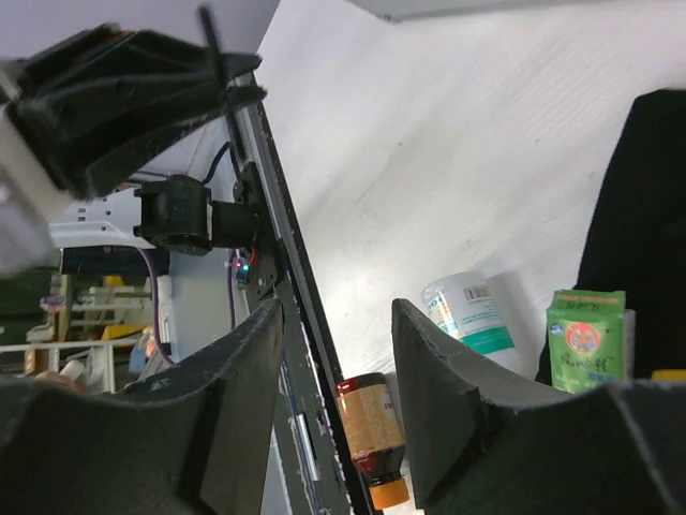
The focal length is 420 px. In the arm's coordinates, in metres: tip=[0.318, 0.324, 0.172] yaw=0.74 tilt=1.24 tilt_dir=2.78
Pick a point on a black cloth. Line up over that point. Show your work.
Black cloth: pixel (635, 252)
Spot straight below the gripper: (556, 305)
Offset right in the image ≈ 0.051 m
Offset up in the image ≈ 0.026 m
Image right, in the arm's axes = (cos(yaw), sin(yaw)) = (cos(0.74), sin(0.74)) = (0.738, 0.674)
Image up, in the arm's axes = (-sin(yaw), cos(yaw)) = (-0.674, 0.738)
Move = offset right * image right + offset up * image up = 0.051 * (0.738, 0.674) + 0.026 * (-0.674, 0.738) = (0.020, 0.054) m
New position = tip + move = (0.318, 0.324) + (0.020, 0.054) = (0.338, 0.378) m
Length of the move = sqrt(0.020^2 + 0.054^2) = 0.058 m
Lined up before moving (within 0.02 m)? 0.058 >= 0.02, so no
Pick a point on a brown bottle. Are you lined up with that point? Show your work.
Brown bottle: pixel (370, 423)
Spot straight below the gripper: (556, 305)
Offset right in the image ≈ -0.135 m
Offset up in the image ≈ -0.091 m
Image right, in the arm's axes = (cos(yaw), sin(yaw)) = (cos(0.74), sin(0.74)) = (0.738, 0.674)
Image up, in the arm's axes = (-sin(yaw), cos(yaw)) = (-0.674, 0.738)
Move = offset right * image right + offset up * image up = -0.135 * (0.738, 0.674) + (-0.091) * (-0.674, 0.738) = (-0.038, -0.158) m
New position = tip + move = (0.318, 0.324) + (-0.038, -0.158) = (0.280, 0.166) m
Length of the move = sqrt((-0.038)^2 + (-0.158)^2) = 0.163 m
Lined up (within 0.02 m)? 0.163 >= 0.02, so no
